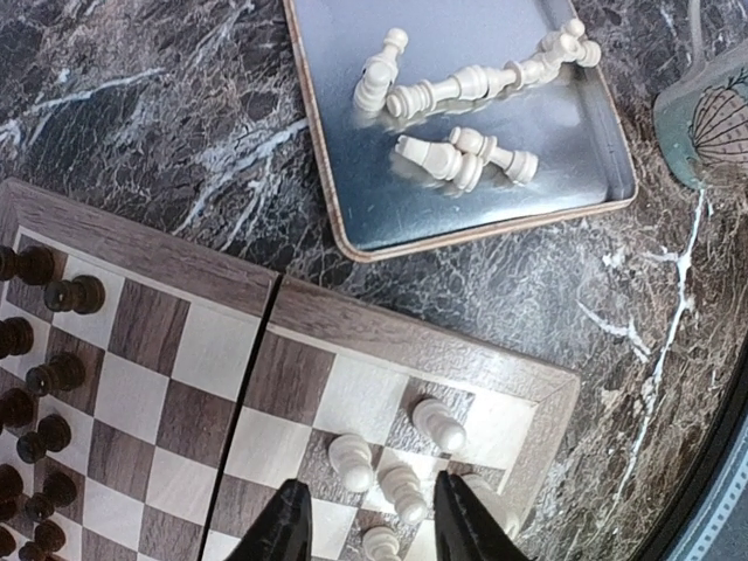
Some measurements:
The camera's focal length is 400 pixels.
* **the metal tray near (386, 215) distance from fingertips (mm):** 118
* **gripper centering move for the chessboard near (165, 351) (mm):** left by 78, up by 6
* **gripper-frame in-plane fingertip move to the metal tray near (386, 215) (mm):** right by 7, up by 42
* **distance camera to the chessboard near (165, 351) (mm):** 139
